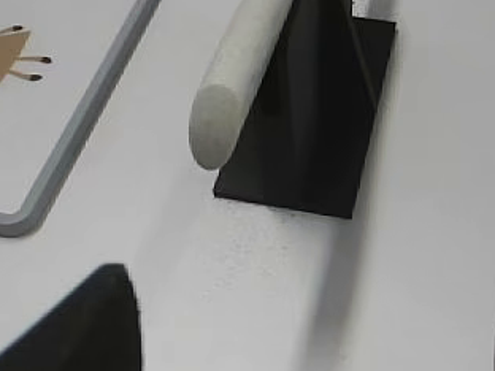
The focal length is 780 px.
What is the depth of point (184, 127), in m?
0.463
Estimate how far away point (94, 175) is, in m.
0.441
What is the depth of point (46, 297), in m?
0.392
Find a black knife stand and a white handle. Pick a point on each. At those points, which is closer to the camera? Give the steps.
Black knife stand: pixel (306, 132), depth ≈ 41.3 cm
White handle: pixel (229, 86), depth ≈ 27.9 cm
Depths: 27.9 < 41.3
Answer: white handle
